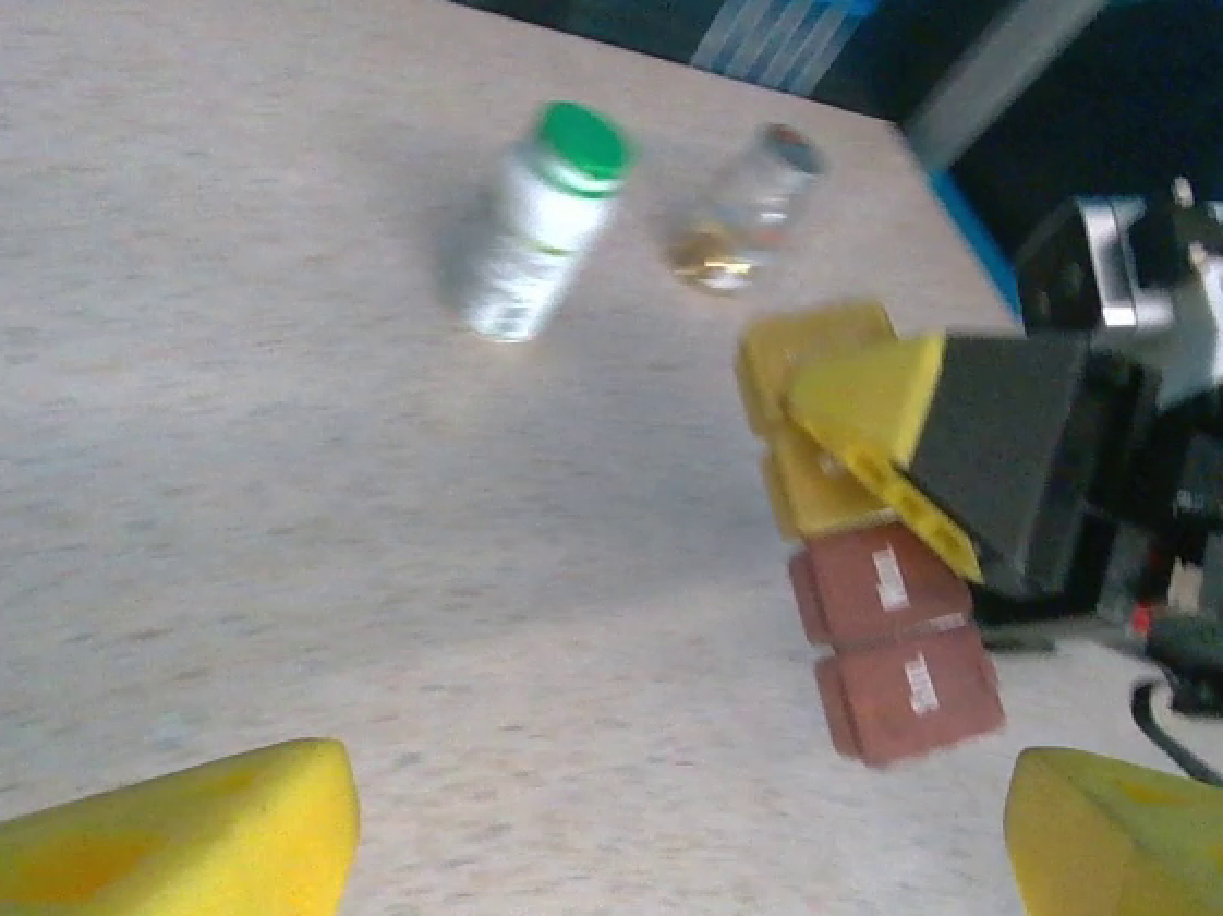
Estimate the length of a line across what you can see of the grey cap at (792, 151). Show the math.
Actual size ≈ 3.6 cm
Opposite edges: (775, 125), (812, 180)
Apparent size = √((812 - 775)² + (180 - 125)²) = 66 px
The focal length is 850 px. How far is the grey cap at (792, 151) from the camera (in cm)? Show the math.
Distance from the camera = focal length × actual size / apparent size = 850 × 3.6 / 66 = 46.4 cm
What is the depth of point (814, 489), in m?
0.211
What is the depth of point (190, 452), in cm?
30.2
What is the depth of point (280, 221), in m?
0.375
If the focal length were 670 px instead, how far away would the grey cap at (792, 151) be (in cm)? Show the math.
Distance from the camera = focal length × actual size / apparent size = 670 × 3.6 / 66 = 36.5 cm
